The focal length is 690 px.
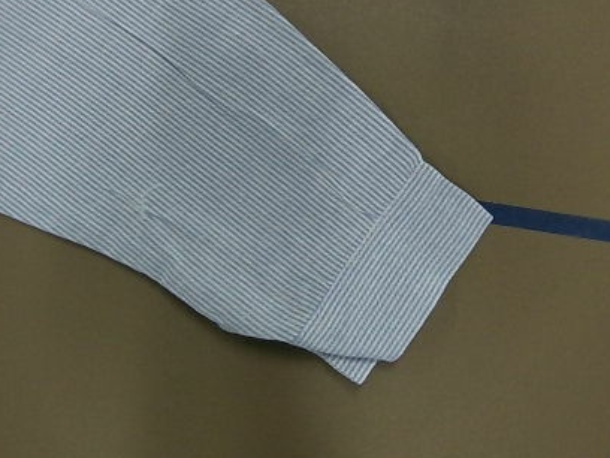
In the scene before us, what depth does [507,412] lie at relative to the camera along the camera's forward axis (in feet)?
1.11

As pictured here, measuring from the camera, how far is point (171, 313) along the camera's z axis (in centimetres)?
34.1

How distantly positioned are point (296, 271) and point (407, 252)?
5.4 cm

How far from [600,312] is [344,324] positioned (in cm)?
12.0

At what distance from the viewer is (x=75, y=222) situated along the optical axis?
1.109 ft

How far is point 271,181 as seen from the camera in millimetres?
338

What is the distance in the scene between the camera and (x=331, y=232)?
33.7 cm

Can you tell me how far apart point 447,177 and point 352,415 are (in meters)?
0.12

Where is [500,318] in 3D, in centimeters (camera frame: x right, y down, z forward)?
(9.3, 4.2, 33.8)

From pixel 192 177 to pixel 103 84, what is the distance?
0.06 metres

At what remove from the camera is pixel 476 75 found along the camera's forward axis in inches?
13.11

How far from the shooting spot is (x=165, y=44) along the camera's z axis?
0.33 meters

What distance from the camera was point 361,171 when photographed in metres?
0.33

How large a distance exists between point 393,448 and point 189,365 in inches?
4.19

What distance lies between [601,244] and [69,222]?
10.12 inches

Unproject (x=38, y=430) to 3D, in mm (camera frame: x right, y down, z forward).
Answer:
(-133, 100, 343)

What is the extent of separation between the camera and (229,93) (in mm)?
334

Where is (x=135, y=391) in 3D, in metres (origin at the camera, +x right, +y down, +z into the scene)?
(-0.084, 0.080, 0.342)
